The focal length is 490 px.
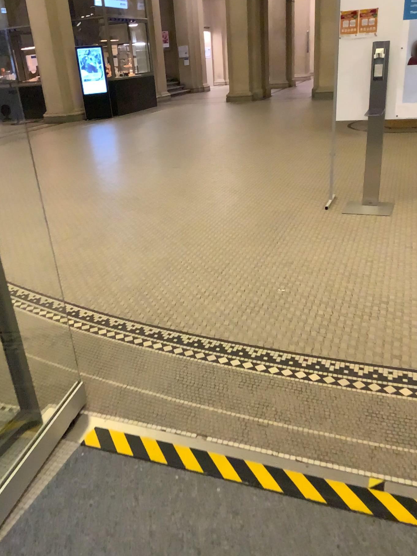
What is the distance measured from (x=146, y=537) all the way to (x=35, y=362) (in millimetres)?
1233

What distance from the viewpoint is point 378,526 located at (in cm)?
148

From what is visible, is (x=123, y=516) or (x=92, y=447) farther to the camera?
(x=92, y=447)

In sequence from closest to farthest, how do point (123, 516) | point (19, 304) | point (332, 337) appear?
1. point (123, 516)
2. point (332, 337)
3. point (19, 304)

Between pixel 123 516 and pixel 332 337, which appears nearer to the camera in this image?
pixel 123 516

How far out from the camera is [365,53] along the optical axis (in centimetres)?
400

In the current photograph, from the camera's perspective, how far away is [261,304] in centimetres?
284

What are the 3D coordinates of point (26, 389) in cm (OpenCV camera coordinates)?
(-76, 47, 204)

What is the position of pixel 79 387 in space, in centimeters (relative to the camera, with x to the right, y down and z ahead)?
(-55, 47, 209)

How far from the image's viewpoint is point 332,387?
6.91 ft

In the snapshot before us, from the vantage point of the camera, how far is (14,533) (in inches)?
60.9

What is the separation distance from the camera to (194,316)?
2771 mm

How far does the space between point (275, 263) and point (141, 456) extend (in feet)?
6.16

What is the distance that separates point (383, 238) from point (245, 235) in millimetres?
1052

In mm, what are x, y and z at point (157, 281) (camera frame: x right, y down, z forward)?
(-337, 24, 3228)

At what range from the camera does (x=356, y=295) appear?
2857 mm

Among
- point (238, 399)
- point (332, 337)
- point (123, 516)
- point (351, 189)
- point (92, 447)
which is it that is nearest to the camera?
point (123, 516)

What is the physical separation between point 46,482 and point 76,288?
167 cm

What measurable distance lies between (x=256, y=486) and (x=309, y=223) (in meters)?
2.77

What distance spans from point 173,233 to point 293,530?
9.48 ft

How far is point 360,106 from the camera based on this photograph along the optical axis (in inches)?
164

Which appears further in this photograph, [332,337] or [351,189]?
[351,189]

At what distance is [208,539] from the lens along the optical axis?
148cm
